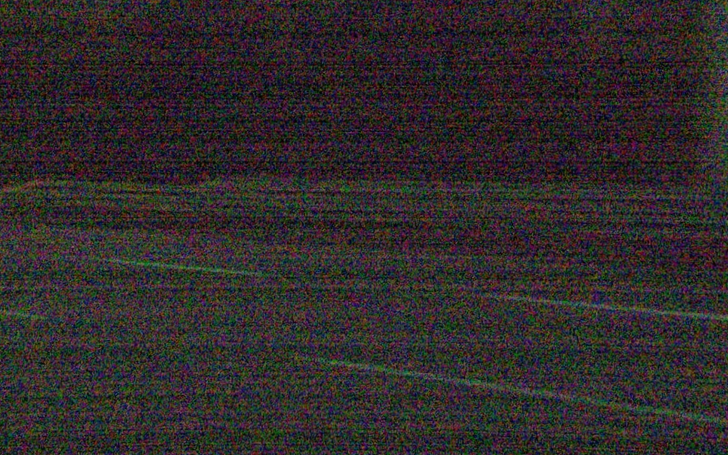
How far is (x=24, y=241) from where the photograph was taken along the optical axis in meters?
13.9

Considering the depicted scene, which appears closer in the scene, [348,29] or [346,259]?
[346,259]

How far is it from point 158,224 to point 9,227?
3227mm

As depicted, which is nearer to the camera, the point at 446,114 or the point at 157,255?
the point at 157,255

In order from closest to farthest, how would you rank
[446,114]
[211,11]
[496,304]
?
1. [496,304]
2. [446,114]
3. [211,11]

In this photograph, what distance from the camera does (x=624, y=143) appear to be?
15.6 m

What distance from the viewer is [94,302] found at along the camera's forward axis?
26.9ft

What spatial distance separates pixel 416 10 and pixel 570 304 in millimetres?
10841

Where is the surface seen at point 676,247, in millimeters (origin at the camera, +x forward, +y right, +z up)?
(12806, 4761, -272)

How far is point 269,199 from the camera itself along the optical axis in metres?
15.4

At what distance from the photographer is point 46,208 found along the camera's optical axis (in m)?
21.7

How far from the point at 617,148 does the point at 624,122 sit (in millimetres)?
961

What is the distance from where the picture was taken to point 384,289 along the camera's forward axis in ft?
31.1

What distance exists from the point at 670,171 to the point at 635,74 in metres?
1.92

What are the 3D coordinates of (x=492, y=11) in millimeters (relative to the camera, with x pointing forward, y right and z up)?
(16638, 2693, 4365)

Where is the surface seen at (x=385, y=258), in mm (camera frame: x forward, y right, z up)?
(12729, 318, -461)

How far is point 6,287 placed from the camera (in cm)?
892

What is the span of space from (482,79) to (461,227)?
191 inches

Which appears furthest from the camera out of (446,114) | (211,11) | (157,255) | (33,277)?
(211,11)

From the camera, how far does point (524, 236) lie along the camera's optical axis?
15.7 meters

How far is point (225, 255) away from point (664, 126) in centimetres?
832

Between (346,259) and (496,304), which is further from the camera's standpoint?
(346,259)

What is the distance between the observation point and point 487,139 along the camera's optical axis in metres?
16.8
